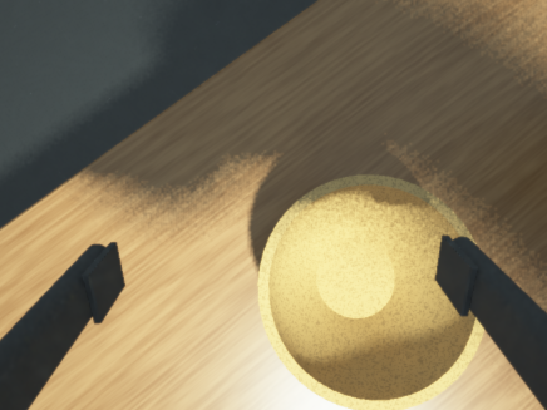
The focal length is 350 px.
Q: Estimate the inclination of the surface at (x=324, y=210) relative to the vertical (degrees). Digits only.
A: 32
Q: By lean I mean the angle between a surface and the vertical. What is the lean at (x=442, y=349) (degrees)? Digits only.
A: 26
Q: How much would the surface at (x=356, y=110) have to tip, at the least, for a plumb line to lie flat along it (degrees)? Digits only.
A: 90
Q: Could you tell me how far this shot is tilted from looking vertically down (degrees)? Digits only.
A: 4
